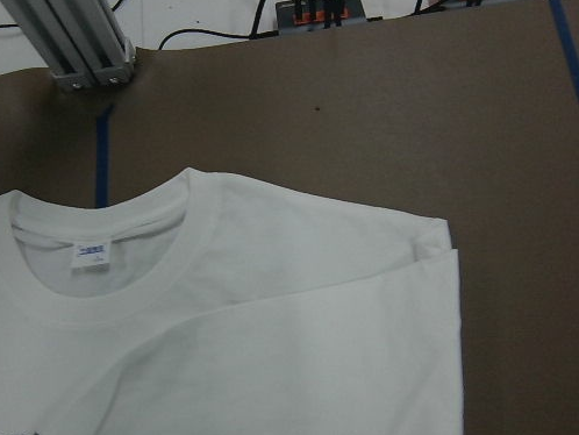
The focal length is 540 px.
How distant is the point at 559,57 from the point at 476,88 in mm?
77

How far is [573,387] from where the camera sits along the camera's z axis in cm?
37.4

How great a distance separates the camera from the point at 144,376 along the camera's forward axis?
1.269 ft

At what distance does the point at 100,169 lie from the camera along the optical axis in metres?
0.448

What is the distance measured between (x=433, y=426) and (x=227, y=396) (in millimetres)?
144

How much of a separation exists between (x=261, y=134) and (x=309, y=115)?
4.4 cm

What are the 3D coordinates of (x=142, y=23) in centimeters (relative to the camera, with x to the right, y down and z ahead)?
(-17.2, -22.7, 62.9)

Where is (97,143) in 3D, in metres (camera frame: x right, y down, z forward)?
(-0.165, -0.063, 0.457)

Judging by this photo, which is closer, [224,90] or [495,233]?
[495,233]

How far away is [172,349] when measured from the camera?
393mm

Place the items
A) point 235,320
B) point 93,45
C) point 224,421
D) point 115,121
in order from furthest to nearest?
1. point 115,121
2. point 93,45
3. point 235,320
4. point 224,421

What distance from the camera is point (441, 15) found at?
485 mm

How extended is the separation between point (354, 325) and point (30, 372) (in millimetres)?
244

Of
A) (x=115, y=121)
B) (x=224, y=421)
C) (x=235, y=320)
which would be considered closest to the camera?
(x=224, y=421)

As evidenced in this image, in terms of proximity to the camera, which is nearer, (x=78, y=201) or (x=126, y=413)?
(x=126, y=413)

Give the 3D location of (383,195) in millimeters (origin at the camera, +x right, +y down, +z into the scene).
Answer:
(74, -17, 430)

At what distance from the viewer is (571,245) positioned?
409 mm

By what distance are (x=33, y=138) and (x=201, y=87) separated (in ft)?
0.503

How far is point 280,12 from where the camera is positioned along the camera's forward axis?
23.41 inches

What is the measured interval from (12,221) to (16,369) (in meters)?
0.120

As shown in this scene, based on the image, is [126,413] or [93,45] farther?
[93,45]

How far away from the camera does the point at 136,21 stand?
2.069 feet

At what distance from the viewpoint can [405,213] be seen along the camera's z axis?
16.66 inches
